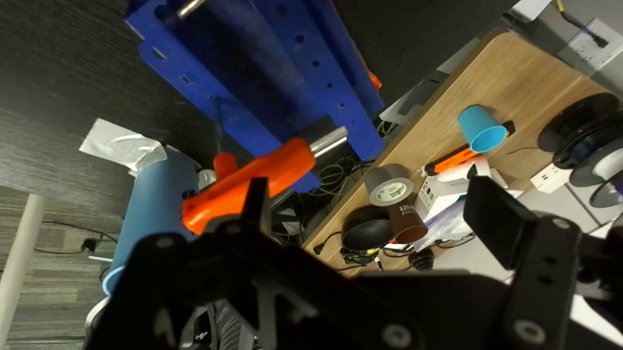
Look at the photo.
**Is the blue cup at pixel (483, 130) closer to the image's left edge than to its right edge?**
no

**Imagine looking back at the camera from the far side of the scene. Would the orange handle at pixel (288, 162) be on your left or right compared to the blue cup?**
right

